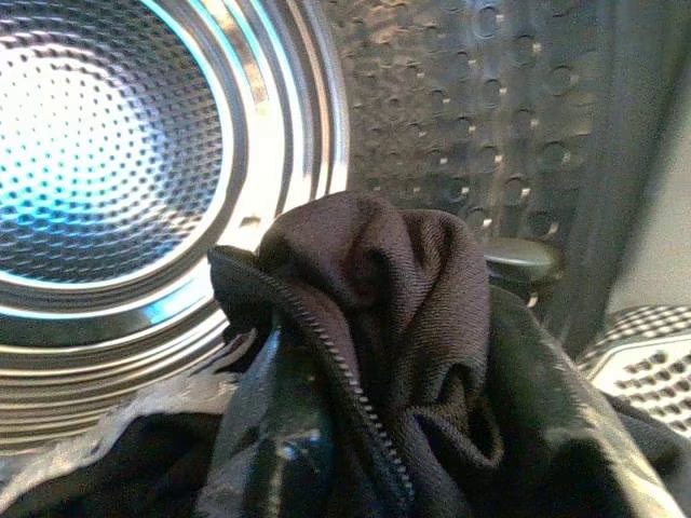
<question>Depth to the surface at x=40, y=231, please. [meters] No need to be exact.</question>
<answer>Approx. 0.46 m.</answer>
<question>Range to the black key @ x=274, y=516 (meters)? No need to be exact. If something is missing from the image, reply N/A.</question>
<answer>N/A</answer>
